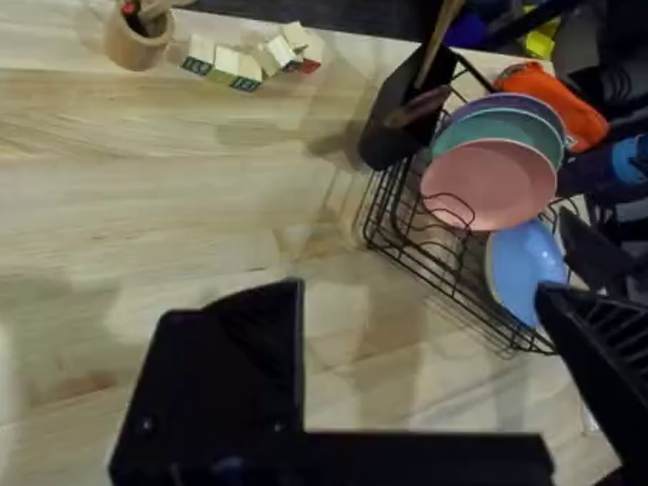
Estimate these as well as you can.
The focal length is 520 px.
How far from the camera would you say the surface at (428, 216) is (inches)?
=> about 30.6in
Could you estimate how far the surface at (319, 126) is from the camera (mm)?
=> about 696mm
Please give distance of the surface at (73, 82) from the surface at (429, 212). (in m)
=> about 0.498m
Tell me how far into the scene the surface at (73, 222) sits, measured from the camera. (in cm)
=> about 50.0cm
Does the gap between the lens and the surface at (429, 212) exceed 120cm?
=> no
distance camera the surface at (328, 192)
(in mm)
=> about 684mm
